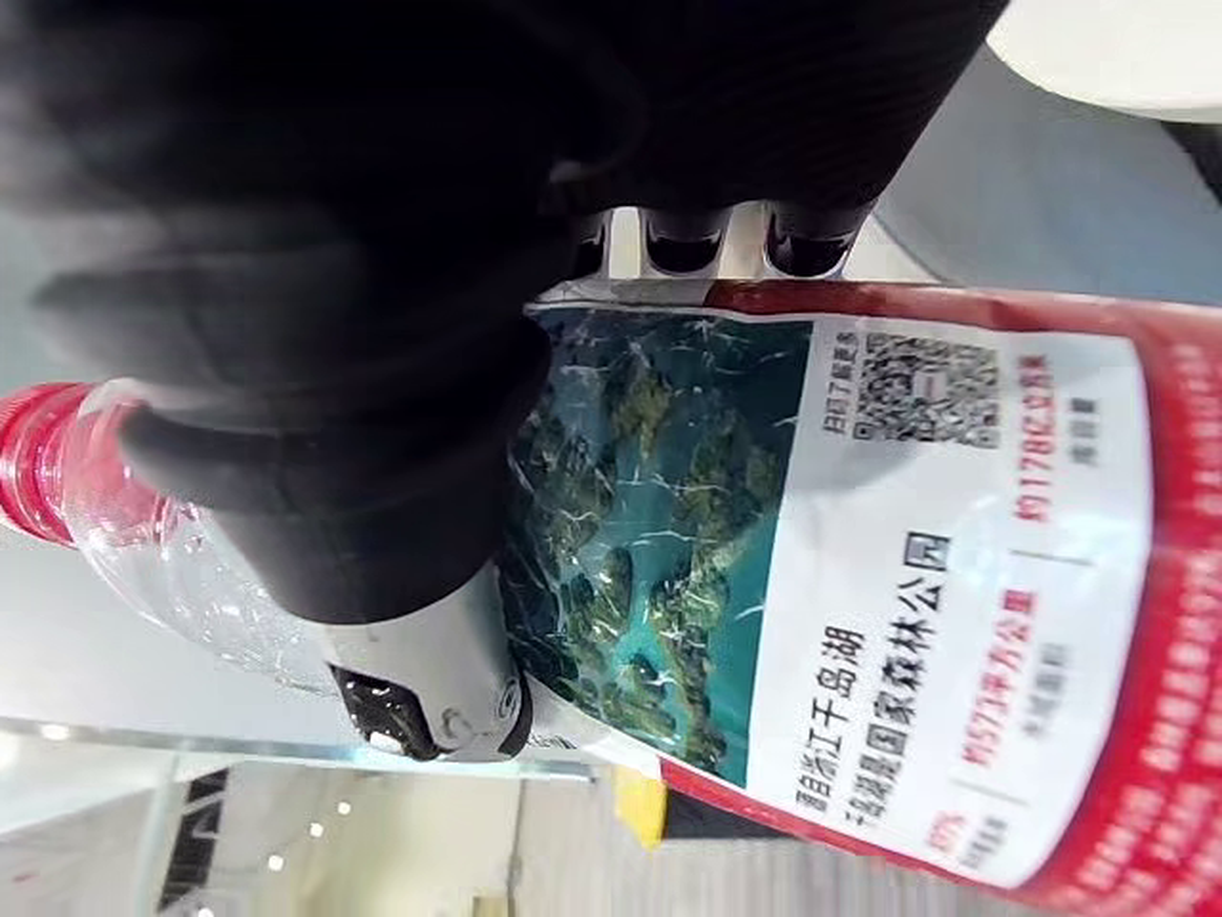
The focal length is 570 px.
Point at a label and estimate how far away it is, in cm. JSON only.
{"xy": [961, 553], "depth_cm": 6.0}
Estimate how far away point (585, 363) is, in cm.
8.1
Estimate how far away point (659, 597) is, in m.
0.07
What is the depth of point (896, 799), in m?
0.07
